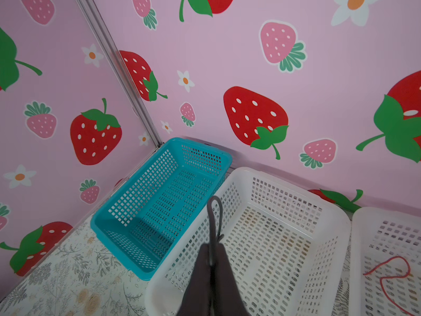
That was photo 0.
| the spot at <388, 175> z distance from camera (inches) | 13.9 |
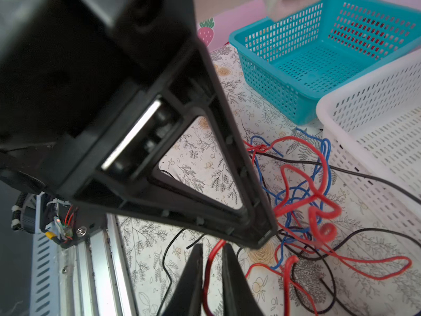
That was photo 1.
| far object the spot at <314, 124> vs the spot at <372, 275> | spot at <314, 124> |
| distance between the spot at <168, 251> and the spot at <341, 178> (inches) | 11.6 |
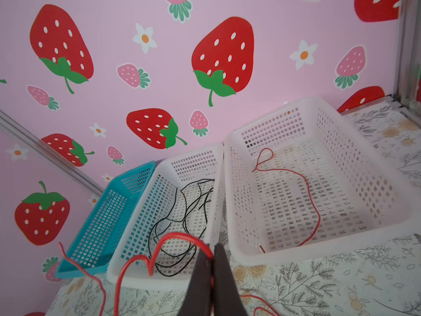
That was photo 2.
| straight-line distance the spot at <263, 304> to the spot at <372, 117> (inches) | 18.8 |
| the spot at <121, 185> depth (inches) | 29.9 |
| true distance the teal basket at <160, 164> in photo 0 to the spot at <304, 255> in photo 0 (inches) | 18.7 |
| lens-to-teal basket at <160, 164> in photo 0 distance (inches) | 23.9 |
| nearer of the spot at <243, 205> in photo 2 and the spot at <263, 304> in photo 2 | spot at <263, 304> in photo 2 |
